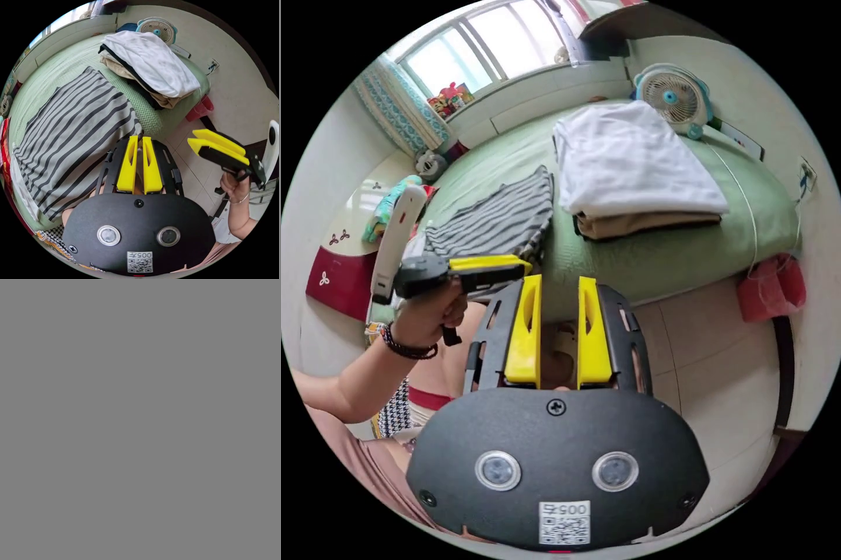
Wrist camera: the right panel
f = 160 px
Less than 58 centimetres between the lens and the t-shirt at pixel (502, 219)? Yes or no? yes
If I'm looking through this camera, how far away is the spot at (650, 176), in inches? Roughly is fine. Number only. 9
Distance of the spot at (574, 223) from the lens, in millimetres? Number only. 320
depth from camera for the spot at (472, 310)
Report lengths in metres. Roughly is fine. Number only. 0.33
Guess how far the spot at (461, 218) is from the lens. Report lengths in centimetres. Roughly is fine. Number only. 57
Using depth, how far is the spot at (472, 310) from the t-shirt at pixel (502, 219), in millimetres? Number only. 276
